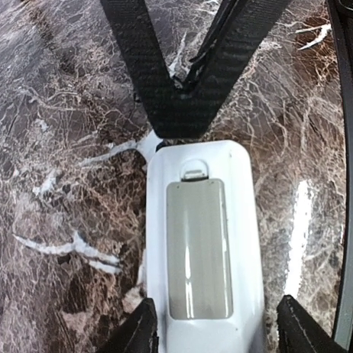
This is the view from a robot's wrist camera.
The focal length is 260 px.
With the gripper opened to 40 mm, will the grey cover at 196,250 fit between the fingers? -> yes
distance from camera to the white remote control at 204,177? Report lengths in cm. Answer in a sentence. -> Looking through the camera, the white remote control at 204,177 is about 11.0 cm away.
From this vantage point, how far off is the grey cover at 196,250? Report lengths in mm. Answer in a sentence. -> The depth of the grey cover at 196,250 is 98 mm.
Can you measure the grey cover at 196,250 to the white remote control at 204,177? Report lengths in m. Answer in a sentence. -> The actual distance between the grey cover at 196,250 and the white remote control at 204,177 is close to 0.031 m.
